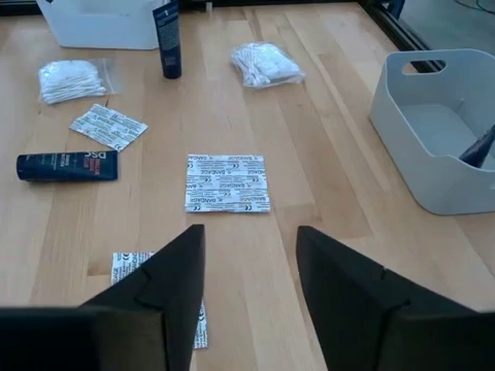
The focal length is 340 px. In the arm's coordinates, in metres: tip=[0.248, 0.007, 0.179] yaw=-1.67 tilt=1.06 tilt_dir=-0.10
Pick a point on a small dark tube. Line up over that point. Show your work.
Small dark tube: at (74, 165)
Going straight down, the gripper lands: below the image
Gap right in the image ~ -0.175 m
Gap up in the image ~ 0.199 m
Image right, in the arm's axes = (cos(yaw), sin(yaw)) = (cos(-1.67), sin(-1.67)) = (-0.099, -0.995)
Image up, in the arm's axes = (-sin(yaw), cos(yaw)) = (0.995, -0.099)
Move = gap right * image right + gap up * image up = -0.175 * (-0.099, -0.995) + 0.199 * (0.995, -0.099) = (0.215, 0.154) m
Target = tip + move = (0.248, 0.007) + (0.215, 0.154) = (0.463, 0.161) m
Distance to move = sqrt(0.215**2 + 0.154**2) = 0.264 m
Already lined up (within 0.02 m)? 0.264 >= 0.02, so no
